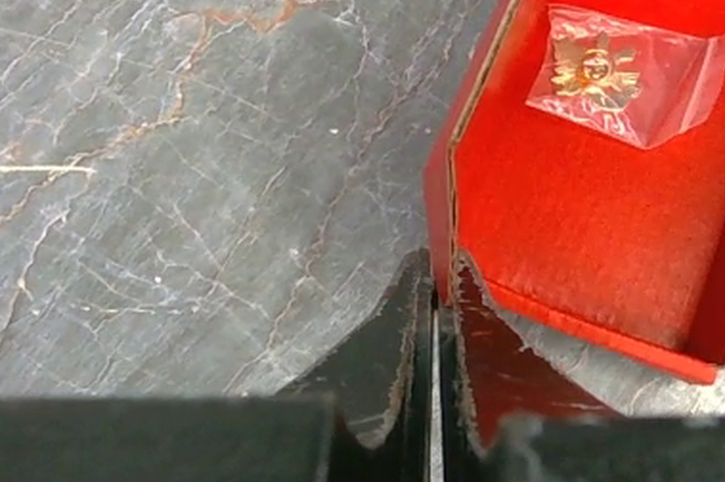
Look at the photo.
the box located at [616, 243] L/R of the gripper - Right
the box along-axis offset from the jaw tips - 4.5 centimetres
